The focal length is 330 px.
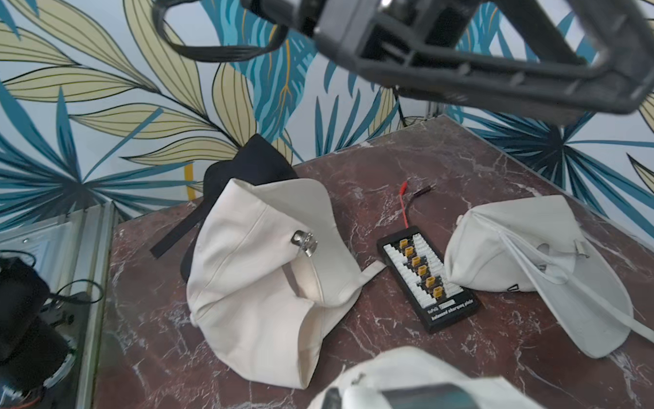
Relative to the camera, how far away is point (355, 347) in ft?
1.242

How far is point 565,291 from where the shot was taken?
35.2 centimetres

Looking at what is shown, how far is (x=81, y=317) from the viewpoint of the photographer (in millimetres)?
448

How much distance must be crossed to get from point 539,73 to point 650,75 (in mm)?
26

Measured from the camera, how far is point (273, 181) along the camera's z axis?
416 millimetres

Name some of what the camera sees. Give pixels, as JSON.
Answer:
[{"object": "off-white cap", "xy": [541, 253]}]

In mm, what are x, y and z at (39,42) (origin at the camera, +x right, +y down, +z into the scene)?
(-407, -213, 495)

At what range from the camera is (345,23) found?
3.73 inches

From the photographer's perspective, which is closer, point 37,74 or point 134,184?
point 37,74

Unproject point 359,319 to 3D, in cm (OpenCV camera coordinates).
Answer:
(4.2, 13.4, 40.3)

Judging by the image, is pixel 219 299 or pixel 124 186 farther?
pixel 124 186

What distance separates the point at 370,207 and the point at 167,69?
1.312ft

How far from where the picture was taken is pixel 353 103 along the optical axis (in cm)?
73.2

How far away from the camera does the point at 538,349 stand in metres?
0.347

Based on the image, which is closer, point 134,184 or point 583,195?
point 583,195

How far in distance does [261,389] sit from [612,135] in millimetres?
574

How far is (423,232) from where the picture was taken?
1.558 feet

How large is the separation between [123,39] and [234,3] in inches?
7.01
